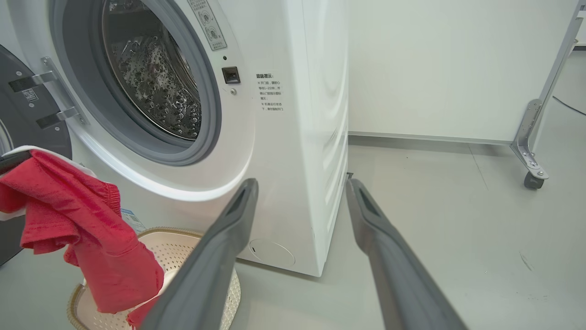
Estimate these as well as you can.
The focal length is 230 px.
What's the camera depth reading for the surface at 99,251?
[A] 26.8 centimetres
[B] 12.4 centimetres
A
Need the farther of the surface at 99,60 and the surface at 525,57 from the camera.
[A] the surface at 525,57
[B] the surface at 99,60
A
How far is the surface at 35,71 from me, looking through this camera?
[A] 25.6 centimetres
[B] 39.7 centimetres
B
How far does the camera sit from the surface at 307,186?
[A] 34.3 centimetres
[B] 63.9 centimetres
A
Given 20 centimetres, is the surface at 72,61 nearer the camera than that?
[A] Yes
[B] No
B
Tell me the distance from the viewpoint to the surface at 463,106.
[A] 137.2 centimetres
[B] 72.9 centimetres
B
